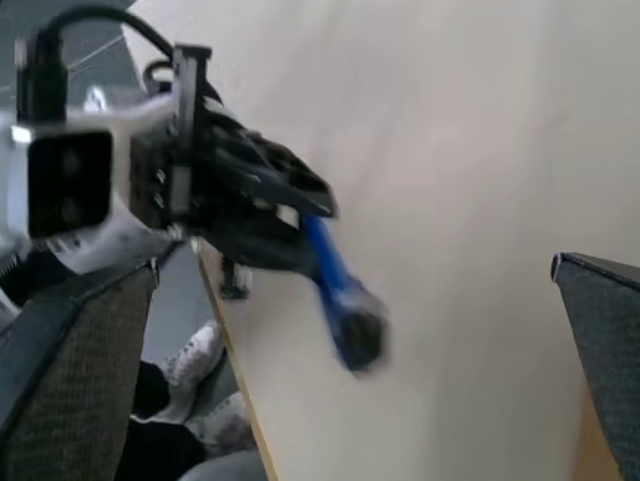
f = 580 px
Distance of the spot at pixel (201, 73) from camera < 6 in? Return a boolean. False
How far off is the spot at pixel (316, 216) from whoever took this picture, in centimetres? It's about 20.2 cm away.
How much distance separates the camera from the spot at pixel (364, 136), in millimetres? 331 mm, roughly.
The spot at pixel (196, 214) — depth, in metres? The camera is 0.237 m from the spot at pixel (196, 214).
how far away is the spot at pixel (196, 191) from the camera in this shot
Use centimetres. About 23.5 cm.
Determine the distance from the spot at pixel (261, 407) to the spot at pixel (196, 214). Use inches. It's about 5.0 in.
